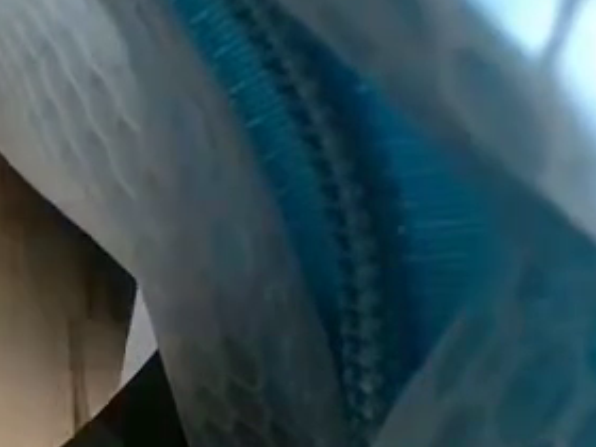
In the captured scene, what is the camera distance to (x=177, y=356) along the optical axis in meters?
0.077

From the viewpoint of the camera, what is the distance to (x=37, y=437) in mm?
304

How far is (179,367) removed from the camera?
77 millimetres

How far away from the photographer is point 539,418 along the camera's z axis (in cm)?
5.3

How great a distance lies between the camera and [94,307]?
1.280 feet

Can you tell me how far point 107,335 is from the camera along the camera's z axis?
0.385m

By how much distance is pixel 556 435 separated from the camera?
52 mm

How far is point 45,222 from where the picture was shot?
401 millimetres
